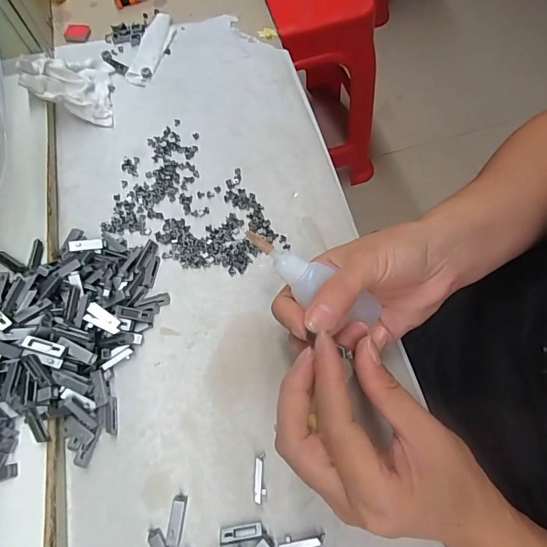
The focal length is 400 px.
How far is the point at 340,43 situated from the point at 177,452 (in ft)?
2.642

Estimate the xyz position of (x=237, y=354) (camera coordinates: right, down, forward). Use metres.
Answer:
(-0.025, 0.056, 0.276)

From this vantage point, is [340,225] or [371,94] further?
[371,94]

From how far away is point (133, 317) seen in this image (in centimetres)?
27.9

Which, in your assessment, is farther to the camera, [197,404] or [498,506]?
[197,404]

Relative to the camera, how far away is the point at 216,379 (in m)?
0.271

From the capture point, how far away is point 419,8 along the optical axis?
146.7cm

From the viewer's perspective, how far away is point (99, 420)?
0.257 m

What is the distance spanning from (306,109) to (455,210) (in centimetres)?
17.6

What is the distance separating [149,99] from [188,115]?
4.3 cm

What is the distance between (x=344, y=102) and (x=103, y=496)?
1303mm

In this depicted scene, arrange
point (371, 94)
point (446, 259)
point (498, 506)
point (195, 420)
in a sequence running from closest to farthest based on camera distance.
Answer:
point (498, 506) → point (446, 259) → point (195, 420) → point (371, 94)

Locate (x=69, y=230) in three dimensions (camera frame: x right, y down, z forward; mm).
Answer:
(-160, -34, 318)

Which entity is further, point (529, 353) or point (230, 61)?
point (230, 61)

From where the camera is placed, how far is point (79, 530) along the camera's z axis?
9.52 inches

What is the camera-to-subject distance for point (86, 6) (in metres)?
0.424

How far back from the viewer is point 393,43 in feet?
4.854

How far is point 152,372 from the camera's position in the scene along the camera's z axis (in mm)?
275

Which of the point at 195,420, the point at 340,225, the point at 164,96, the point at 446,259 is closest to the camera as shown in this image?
the point at 446,259

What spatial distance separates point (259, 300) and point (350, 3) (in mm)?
739

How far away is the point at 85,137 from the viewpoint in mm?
360

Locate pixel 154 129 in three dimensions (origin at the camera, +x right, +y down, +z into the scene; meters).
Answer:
(-0.105, -0.127, 0.356)

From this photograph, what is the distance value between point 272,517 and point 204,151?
0.905 ft
